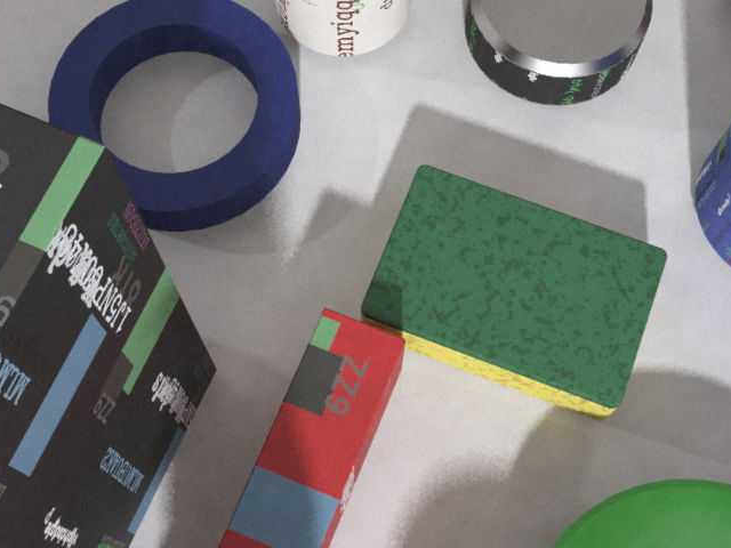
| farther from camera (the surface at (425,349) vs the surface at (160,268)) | The surface at (425,349) |
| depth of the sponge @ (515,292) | 44.8 centimetres |
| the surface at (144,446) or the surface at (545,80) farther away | The surface at (545,80) |
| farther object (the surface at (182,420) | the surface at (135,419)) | The surface at (182,420) |
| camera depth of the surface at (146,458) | 41.3 centimetres |
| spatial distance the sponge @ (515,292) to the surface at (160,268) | 16.7 centimetres |
